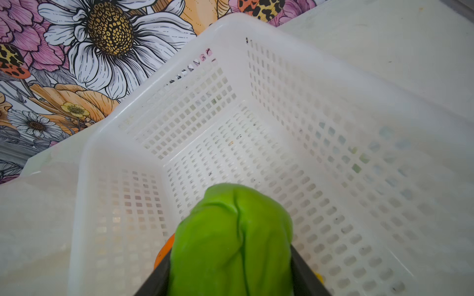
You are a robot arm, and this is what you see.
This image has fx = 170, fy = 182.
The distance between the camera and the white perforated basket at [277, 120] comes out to 8.6 inches.
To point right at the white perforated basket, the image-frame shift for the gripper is up.
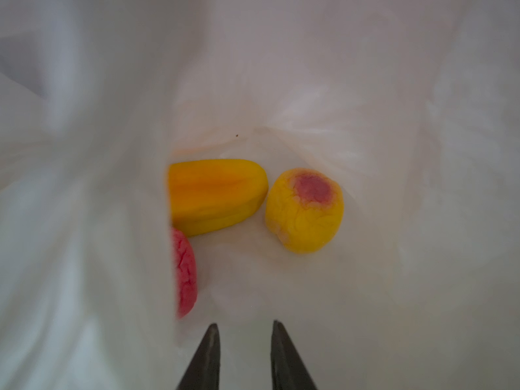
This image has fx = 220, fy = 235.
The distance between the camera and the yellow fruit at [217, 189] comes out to 6.9 inches.
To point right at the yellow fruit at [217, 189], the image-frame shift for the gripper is up.
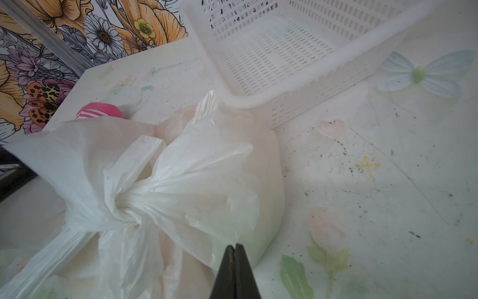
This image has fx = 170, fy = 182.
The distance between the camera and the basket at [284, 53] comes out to 13.0 inches.
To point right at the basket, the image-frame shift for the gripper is up.
